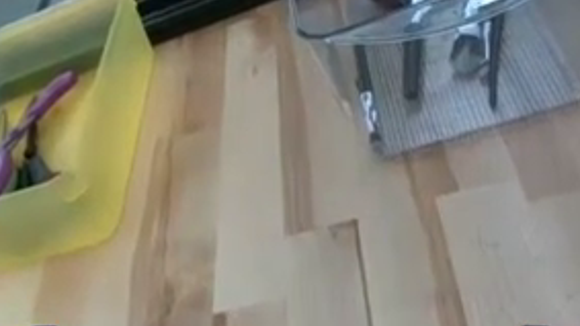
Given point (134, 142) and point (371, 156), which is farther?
point (134, 142)

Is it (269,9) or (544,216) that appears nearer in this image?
(544,216)

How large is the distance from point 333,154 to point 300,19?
100 millimetres

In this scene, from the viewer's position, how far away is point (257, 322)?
0.350 metres

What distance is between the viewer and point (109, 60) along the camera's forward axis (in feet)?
1.625

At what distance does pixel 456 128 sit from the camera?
1.288 feet

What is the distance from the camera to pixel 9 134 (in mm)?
555

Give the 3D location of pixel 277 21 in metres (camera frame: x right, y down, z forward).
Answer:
(-0.012, -0.116, 0.570)

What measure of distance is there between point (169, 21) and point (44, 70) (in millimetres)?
133

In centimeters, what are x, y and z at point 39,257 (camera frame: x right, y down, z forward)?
(-17.7, 6.6, 45.1)

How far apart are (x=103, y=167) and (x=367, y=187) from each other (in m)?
0.180

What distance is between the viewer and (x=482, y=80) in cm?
36.2

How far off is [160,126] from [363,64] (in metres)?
0.222

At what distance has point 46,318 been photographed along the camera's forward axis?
408 mm

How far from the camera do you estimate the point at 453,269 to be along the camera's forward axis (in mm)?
334

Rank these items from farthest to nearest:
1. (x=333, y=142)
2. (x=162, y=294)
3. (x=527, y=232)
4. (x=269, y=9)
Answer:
(x=269, y=9), (x=333, y=142), (x=162, y=294), (x=527, y=232)

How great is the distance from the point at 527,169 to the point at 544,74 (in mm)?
50

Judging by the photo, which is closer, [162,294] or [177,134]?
[162,294]

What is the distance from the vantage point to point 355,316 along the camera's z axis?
33.4 centimetres

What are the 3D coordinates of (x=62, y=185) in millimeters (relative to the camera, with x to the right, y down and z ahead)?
(-142, 14, 404)

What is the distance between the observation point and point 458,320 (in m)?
0.313

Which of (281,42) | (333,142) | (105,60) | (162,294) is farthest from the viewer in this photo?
(281,42)

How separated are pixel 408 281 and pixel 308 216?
81 mm
